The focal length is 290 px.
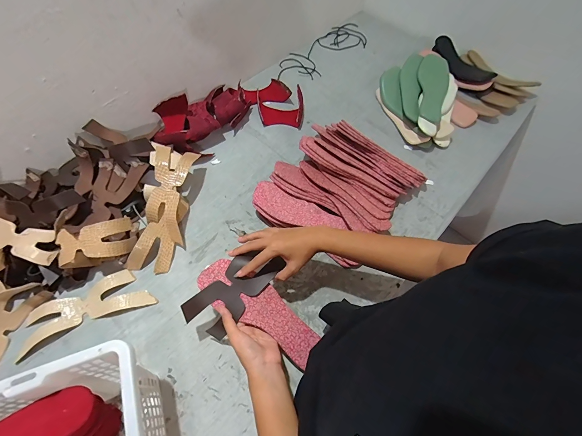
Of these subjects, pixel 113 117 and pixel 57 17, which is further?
pixel 113 117

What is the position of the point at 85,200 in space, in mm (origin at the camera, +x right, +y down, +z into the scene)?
(-388, -33, 541)

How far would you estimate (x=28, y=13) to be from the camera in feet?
1.432

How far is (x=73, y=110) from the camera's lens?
0.561m

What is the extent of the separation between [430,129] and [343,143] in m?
0.223

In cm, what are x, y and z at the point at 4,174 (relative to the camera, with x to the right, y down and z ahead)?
(-54.0, -8.3, 53.9)

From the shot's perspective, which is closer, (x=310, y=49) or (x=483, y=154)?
(x=483, y=154)

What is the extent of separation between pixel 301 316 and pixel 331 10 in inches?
37.43

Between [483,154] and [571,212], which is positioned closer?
[483,154]

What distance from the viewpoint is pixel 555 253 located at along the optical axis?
0.847 ft

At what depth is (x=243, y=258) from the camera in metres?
0.493

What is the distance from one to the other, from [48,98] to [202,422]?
620mm

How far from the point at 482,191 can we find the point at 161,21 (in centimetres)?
118.4

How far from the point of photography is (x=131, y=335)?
50.6 cm

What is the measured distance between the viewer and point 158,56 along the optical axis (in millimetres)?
613

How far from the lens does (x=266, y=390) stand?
377mm

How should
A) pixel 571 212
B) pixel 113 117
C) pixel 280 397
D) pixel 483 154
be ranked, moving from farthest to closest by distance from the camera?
pixel 571 212
pixel 483 154
pixel 113 117
pixel 280 397

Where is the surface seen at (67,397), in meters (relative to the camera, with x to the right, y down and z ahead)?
(-0.277, 0.223, 0.354)

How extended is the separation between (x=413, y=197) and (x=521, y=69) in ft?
1.816

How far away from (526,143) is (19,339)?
1408 mm

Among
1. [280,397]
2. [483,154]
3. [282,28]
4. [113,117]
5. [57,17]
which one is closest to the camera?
[280,397]

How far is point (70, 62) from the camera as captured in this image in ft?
1.677

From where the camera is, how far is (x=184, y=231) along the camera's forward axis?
24.23 inches
